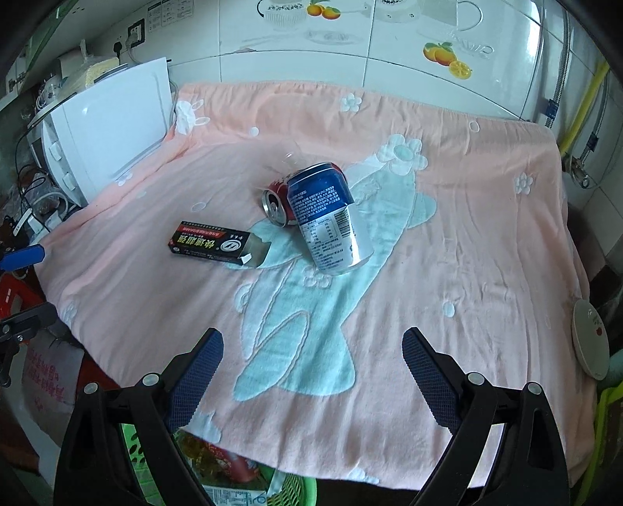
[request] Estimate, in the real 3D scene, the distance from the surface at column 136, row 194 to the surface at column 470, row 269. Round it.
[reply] 0.59 m
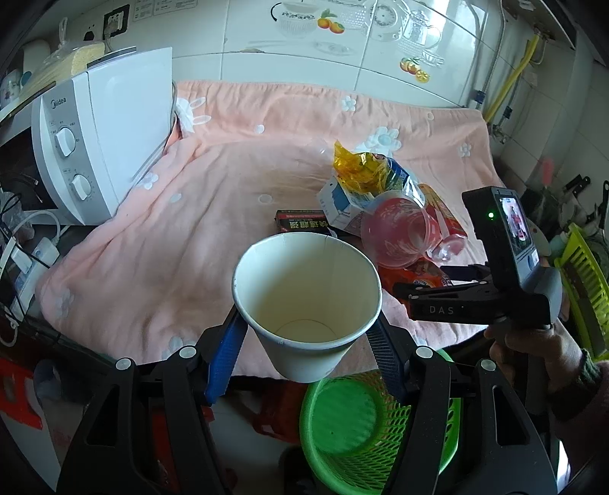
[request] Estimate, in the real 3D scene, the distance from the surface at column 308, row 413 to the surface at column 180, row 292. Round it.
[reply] 0.21 m
